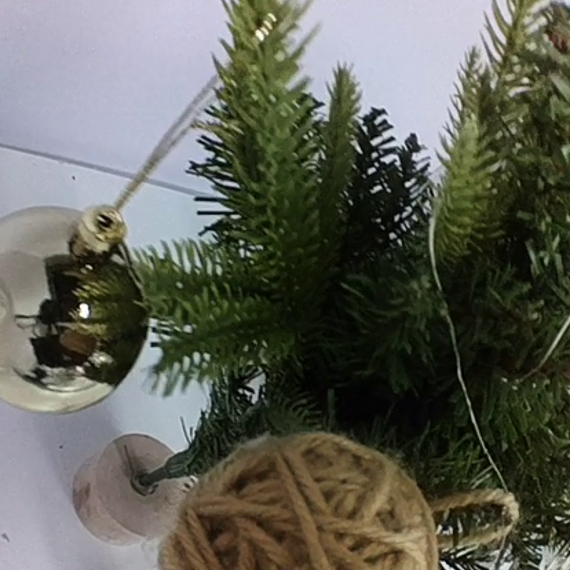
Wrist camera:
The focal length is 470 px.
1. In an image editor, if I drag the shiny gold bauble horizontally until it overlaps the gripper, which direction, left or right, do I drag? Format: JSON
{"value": "right"}
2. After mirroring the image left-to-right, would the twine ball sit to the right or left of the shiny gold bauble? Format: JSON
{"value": "left"}
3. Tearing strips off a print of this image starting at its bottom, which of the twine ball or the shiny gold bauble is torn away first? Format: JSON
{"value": "the twine ball"}
